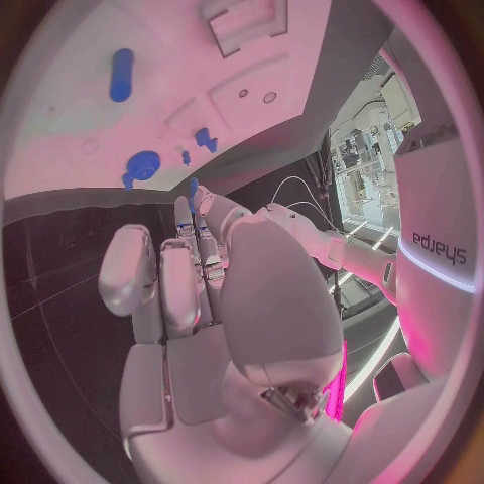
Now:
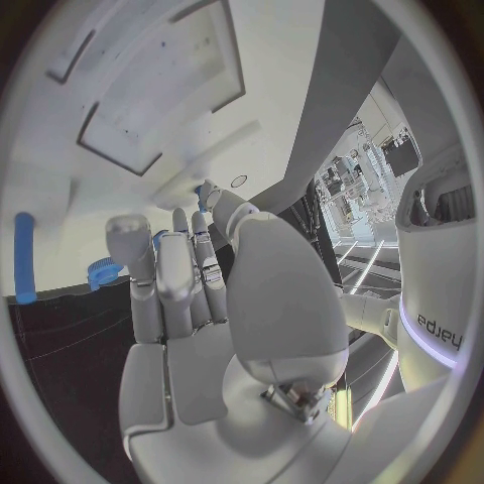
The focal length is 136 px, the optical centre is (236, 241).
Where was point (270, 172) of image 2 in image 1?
[292, 101]
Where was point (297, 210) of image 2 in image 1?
[311, 163]
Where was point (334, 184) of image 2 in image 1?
[350, 157]
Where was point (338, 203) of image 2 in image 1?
[352, 177]
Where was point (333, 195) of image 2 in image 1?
[348, 167]
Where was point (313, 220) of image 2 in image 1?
[325, 176]
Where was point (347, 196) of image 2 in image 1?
[362, 172]
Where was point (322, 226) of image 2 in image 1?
[333, 187]
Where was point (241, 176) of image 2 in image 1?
[271, 94]
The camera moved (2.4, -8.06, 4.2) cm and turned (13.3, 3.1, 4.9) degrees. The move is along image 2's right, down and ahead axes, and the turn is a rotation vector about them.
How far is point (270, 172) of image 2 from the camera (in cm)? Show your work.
In image 1: (292, 101)
Lens distortion: too large to triangulate
Estimated depth ≈ 19.1 cm
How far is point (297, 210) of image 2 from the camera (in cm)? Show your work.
In image 1: (311, 163)
Lens distortion: too large to triangulate
Estimated depth ≈ 66.3 cm
